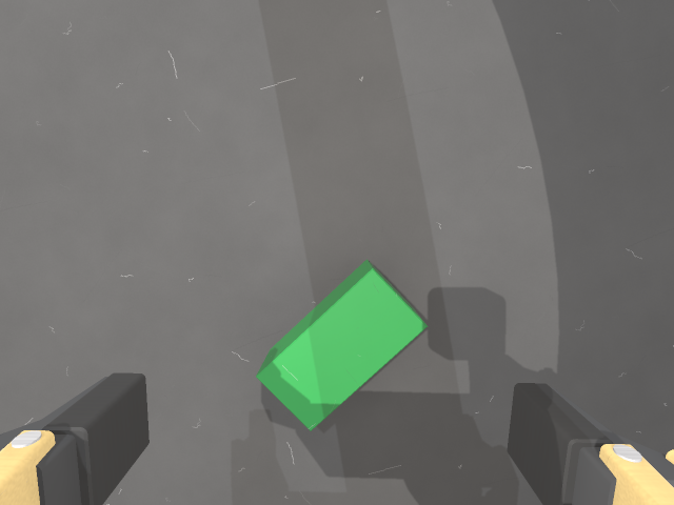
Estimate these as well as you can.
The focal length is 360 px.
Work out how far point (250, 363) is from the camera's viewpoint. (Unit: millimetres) around 216 millimetres
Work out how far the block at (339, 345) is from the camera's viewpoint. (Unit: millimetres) around 175 millimetres
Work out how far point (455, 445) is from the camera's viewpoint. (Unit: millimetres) around 220 millimetres
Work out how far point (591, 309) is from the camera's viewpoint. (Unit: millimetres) around 211 millimetres
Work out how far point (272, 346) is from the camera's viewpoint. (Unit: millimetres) around 215 millimetres
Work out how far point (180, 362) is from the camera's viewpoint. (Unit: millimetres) around 216 millimetres
